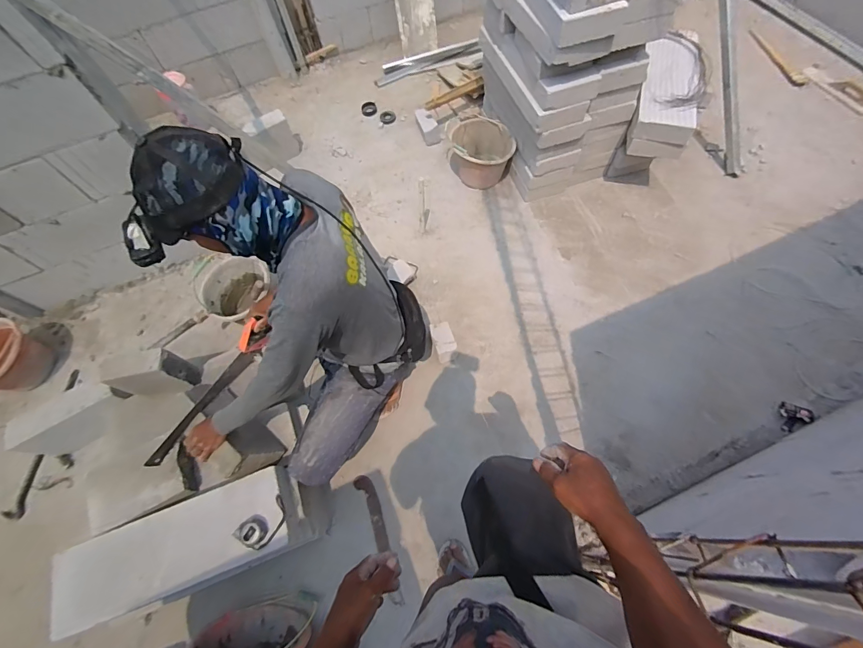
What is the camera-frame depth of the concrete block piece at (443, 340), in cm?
146.8
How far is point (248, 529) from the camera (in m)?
0.978
